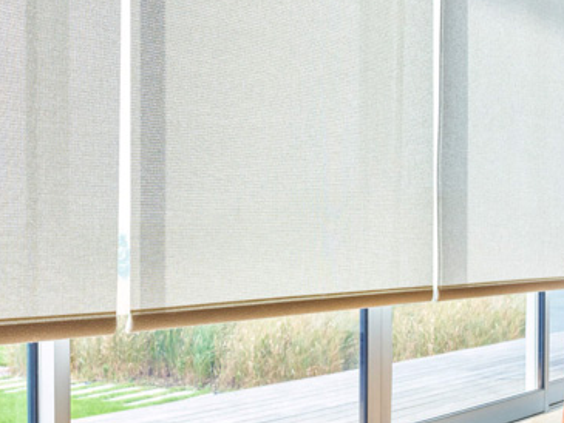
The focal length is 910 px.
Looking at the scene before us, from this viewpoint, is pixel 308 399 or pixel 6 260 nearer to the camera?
pixel 6 260

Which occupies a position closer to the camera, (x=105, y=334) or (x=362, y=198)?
(x=105, y=334)

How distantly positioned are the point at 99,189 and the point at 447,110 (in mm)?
1439

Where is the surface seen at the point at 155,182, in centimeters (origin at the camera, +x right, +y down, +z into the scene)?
(-29, -6, 210)

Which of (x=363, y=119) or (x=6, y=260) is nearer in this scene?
(x=6, y=260)

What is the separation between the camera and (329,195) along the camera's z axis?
100 inches

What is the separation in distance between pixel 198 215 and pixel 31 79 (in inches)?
19.9

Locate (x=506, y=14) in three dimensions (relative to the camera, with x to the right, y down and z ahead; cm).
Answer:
(83, -73, 335)

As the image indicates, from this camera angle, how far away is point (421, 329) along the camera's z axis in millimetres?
3220

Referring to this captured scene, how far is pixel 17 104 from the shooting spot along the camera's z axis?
1.88 metres

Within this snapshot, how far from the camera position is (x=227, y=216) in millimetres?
2255

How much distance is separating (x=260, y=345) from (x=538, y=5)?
185 centimetres

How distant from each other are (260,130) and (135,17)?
0.44 m

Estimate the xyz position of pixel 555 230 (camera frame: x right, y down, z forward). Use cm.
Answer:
(110, 8, 360)

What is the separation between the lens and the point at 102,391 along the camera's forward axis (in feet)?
7.47

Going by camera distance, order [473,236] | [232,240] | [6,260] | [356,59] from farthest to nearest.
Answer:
[473,236] > [356,59] > [232,240] > [6,260]

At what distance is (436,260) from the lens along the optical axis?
2.94 metres

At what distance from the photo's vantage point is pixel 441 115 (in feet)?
9.88

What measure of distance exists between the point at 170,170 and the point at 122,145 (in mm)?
128

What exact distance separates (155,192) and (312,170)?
1.79 feet

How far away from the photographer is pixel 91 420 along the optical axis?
2272 millimetres

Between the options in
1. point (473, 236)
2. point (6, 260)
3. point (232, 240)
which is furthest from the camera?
point (473, 236)

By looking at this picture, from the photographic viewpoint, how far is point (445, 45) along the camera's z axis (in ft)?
9.96
